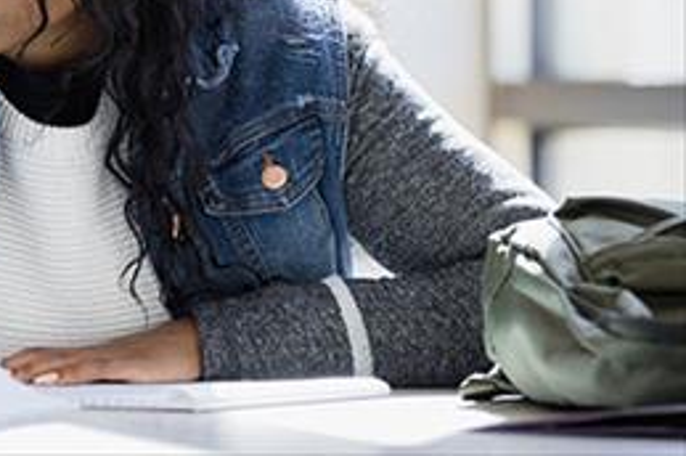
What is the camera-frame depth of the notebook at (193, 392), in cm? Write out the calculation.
Edge pixels: (65, 401), (391, 390)
Real size across the view ≈ 18.2 cm
Size in the image = √((391 - 65)² + (401 - 390)²) = 326 px
Focal length ≈ 4130 px
Depth = focal length × real size / size in the image = 4130 × 18.2 / 326 = 230.6 cm
